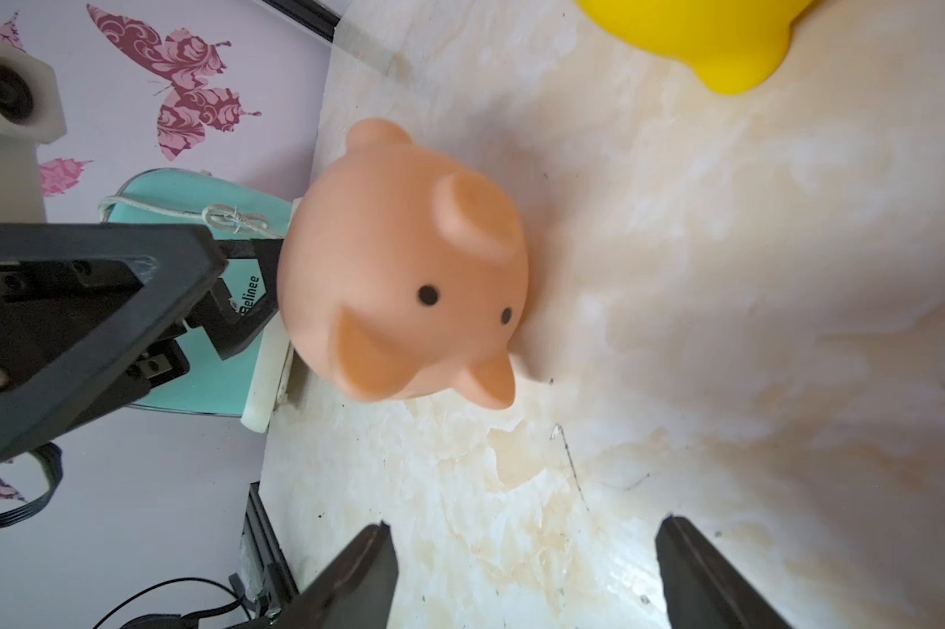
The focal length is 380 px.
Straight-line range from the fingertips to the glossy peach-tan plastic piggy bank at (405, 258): 9.4 cm.
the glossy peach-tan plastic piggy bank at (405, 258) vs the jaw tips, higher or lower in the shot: Higher.
